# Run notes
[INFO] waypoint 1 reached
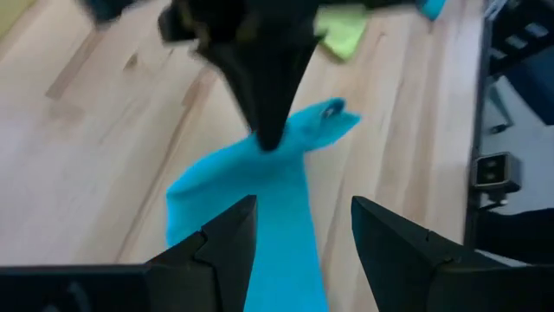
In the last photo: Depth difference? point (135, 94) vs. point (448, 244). 8.3 in
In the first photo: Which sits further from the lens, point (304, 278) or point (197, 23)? Point (304, 278)
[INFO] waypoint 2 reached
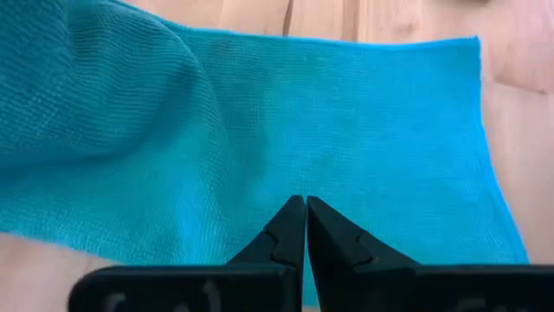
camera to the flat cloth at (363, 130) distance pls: 5.8 in
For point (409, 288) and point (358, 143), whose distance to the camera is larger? Point (358, 143)
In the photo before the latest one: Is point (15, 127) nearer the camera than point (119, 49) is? Yep
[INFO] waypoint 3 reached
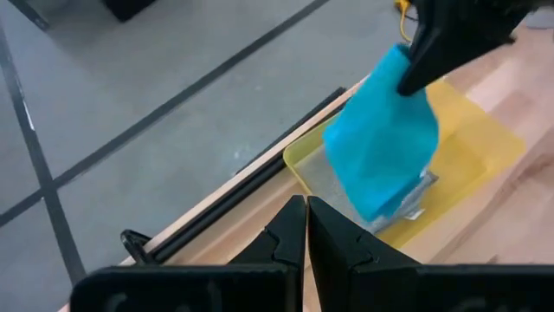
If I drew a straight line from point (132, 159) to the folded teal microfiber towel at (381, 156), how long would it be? 60.9 in
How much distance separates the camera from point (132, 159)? 60.3 in
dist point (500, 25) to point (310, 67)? 58.9 in
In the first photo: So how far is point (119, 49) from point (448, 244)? 12.8 in
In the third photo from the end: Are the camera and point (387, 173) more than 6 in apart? Yep
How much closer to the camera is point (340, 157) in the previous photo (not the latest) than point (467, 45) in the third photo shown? 2.7 in
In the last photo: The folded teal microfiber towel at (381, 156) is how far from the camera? 10.9 in
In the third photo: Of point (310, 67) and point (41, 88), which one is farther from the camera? Point (41, 88)
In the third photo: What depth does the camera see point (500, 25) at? 7.5 in
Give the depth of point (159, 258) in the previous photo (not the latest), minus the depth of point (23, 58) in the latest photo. -77.8 in
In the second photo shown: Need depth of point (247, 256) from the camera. 2.4 in
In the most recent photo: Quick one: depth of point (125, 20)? 82.7 in
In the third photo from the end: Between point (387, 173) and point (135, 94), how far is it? 11.8 in
